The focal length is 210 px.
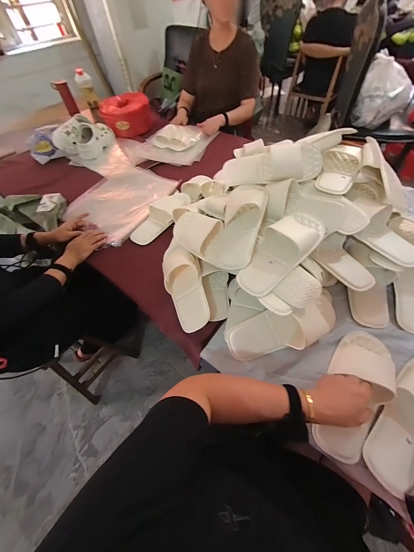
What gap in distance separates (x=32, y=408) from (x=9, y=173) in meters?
1.149

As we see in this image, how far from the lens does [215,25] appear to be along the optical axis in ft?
3.614

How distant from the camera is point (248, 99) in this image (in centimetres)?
118.9

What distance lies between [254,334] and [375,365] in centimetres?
26.1

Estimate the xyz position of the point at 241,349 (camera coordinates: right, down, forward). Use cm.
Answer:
(8.2, 17.6, 51.3)

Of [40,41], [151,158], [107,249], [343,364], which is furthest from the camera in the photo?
[40,41]

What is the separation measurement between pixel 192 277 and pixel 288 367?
12.73 inches

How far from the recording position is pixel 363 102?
1495 mm

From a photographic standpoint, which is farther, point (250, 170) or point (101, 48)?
point (101, 48)

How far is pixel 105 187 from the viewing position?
0.898m

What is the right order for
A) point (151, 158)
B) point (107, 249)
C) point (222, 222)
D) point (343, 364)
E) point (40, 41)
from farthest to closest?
point (40, 41)
point (151, 158)
point (107, 249)
point (222, 222)
point (343, 364)

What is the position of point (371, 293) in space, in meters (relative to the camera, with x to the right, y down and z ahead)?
(0.446, 0.047, 0.578)

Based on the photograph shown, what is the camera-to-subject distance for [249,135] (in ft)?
4.632

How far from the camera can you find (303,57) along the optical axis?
1.988m

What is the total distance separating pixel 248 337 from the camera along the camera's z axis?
51.8 centimetres

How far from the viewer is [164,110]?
1.834m

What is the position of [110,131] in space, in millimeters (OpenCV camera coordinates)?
(-525, -782, 1154)

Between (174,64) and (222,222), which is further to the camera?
(174,64)

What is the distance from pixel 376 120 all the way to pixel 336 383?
1.962 m

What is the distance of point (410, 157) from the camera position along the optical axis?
1836 millimetres

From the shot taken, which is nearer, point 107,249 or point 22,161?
point 107,249

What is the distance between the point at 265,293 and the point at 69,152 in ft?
3.971

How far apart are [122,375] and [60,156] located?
1174mm
